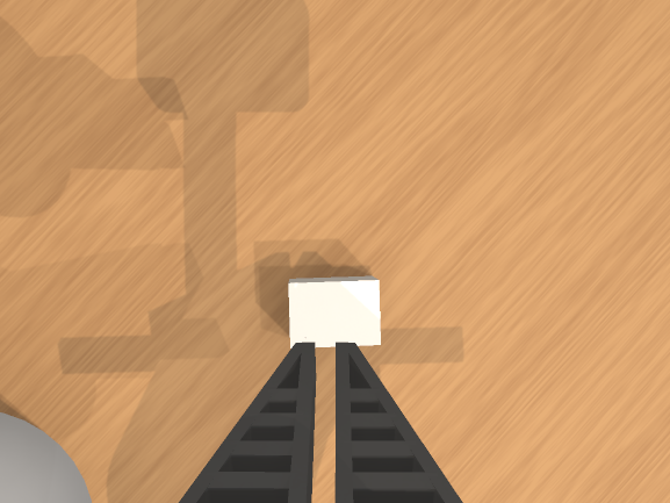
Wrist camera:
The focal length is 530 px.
need distance the block at (335, 310) to the spot at (467, 170)
Use millimeters.

74mm

Can you measure the spot at (660, 365) to the spot at (177, 186) in millimeters?

197mm

From the spot at (207, 360), how far is the spot at (149, 222) in millimeters?

55mm

